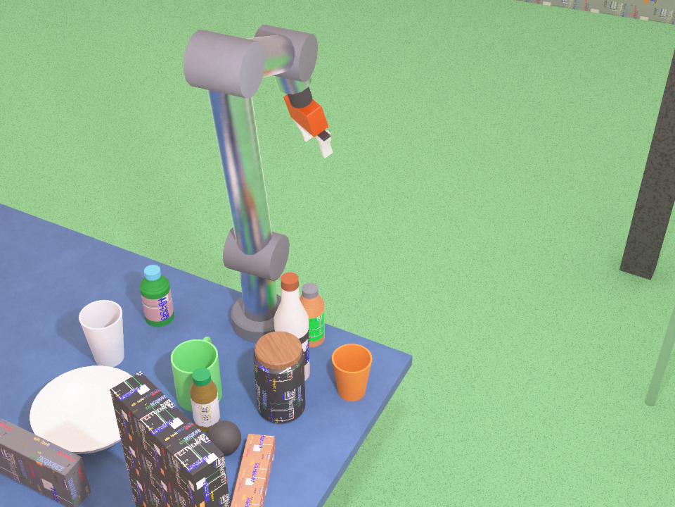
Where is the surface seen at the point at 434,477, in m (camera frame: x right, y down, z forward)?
(0.250, 0.578, 2.520)

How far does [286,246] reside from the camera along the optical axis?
5.796ft

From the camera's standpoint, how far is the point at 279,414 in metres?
1.666

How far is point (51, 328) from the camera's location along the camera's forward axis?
1.866 m

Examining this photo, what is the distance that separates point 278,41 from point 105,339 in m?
0.603

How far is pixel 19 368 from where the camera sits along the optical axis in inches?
70.33

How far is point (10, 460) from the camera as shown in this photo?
1.559 metres

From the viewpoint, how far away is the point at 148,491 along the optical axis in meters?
1.459

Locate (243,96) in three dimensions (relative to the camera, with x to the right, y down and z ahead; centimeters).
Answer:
(-13.8, -23.2, 143.5)

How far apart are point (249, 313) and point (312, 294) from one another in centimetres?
14.2

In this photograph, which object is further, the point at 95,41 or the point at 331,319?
the point at 95,41

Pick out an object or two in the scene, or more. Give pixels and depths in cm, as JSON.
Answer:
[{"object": "cup", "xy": [105, 338], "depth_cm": 172.9}]

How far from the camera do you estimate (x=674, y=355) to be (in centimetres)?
285.0

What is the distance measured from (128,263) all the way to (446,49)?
8.476ft

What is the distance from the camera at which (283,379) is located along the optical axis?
1.611 meters

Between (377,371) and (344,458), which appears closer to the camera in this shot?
(344,458)

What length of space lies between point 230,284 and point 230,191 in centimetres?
149.0

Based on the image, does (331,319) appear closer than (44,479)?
No
